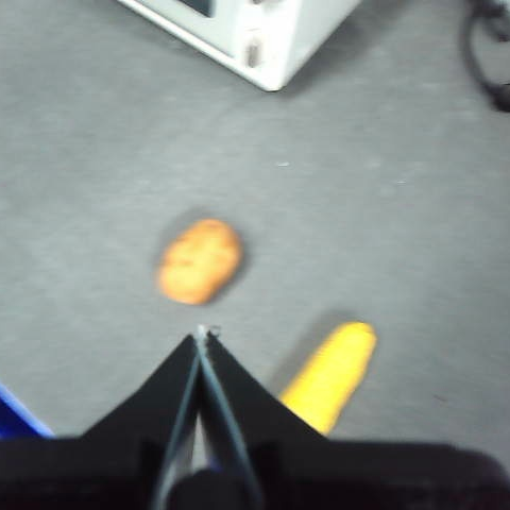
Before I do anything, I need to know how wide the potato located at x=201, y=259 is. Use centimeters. 6.3 centimeters
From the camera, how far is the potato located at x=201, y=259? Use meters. 0.444 meters
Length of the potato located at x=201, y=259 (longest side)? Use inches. 3.6 inches
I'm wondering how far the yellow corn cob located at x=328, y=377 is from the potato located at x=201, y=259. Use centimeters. 15.3 centimeters
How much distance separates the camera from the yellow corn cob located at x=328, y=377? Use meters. 0.418 meters
